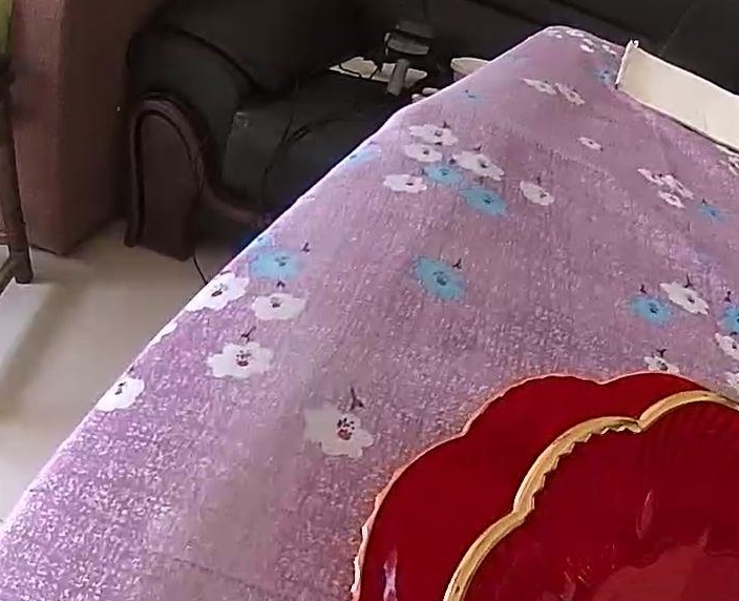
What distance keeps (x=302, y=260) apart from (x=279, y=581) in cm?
13.7

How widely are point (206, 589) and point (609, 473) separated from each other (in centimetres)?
10.6

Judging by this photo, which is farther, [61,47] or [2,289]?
[2,289]

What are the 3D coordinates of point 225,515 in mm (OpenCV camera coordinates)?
(-41, 56, 168)

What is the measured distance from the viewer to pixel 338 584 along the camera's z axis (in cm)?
15.9

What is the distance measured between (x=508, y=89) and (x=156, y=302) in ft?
3.445

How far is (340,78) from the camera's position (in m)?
1.328

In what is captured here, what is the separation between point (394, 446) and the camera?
0.650 ft

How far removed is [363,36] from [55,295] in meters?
0.891

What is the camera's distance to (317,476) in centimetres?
18.4

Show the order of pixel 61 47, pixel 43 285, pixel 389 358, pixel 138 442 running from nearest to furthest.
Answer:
pixel 138 442 < pixel 389 358 < pixel 61 47 < pixel 43 285

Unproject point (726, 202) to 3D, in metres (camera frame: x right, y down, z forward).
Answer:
(0.263, -0.088, 0.438)

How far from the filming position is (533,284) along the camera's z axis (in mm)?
284

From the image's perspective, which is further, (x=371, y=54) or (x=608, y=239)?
(x=371, y=54)

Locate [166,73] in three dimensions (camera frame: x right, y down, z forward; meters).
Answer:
(-0.427, -0.474, 1.220)

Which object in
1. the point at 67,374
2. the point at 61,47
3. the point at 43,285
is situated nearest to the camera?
the point at 61,47

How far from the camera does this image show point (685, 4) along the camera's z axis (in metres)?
1.316

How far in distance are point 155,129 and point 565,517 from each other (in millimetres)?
1331

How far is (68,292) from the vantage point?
4.372 feet

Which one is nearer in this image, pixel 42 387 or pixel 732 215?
pixel 732 215

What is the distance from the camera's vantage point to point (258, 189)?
123.9cm

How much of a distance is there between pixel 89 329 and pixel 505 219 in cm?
115.2

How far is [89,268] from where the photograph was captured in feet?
4.577
